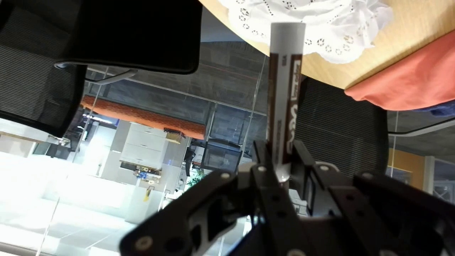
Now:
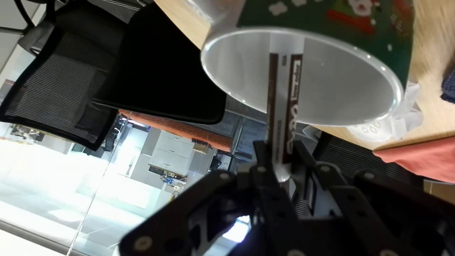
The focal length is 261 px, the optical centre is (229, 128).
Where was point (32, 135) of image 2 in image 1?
out of view
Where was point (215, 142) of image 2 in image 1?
[188, 130]
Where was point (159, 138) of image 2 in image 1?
[129, 132]
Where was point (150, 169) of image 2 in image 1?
[121, 165]
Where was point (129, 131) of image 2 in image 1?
[96, 130]
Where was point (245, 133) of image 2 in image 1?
[218, 121]
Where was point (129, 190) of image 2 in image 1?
[101, 189]
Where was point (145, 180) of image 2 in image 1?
[117, 177]
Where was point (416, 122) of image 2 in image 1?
[387, 21]
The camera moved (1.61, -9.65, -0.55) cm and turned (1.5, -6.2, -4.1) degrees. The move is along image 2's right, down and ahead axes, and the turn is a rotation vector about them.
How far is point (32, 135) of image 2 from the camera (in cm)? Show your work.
In image 1: out of view, so can't triangulate
Depth by eye ≈ 484.6 cm
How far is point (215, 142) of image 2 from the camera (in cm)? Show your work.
In image 1: (188, 130)
Lens distortion: small
With the camera's turn undone = (188, 130) rotated by (-1.5, 6.2, 4.1) degrees = (216, 135)
Shift in y = 135 − 142 = -7 px, too small to triangulate
Depth by eye ≈ 438.7 cm
